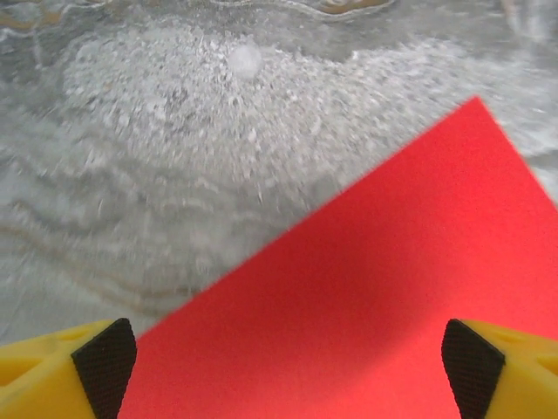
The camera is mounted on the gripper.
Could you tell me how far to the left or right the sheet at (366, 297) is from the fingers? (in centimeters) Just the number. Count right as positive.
2.8

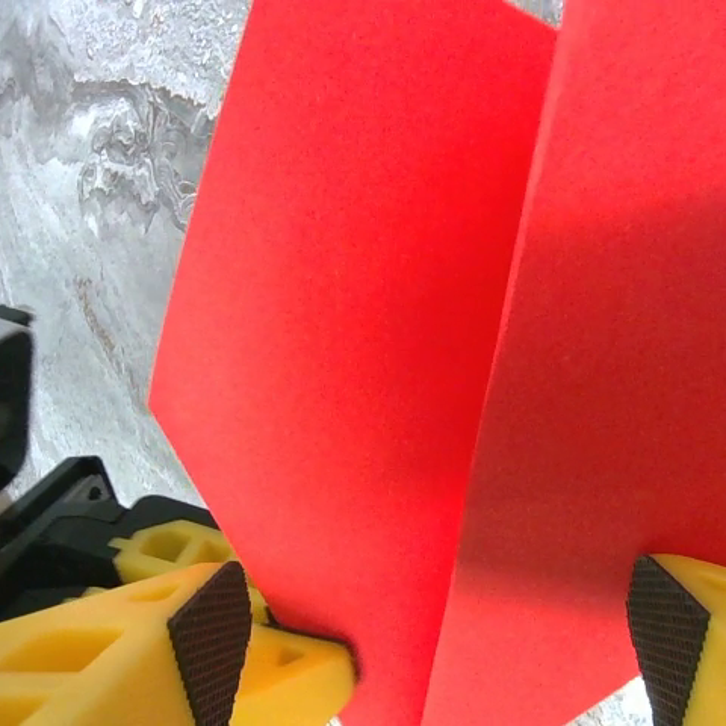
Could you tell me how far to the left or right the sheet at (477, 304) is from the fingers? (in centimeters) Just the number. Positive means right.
0.7

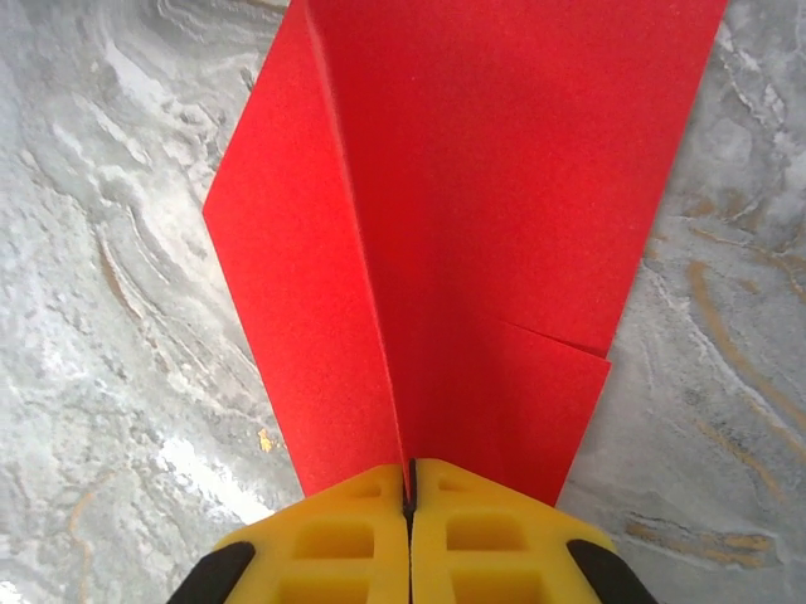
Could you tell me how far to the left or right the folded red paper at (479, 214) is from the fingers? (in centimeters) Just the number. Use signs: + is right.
1.4

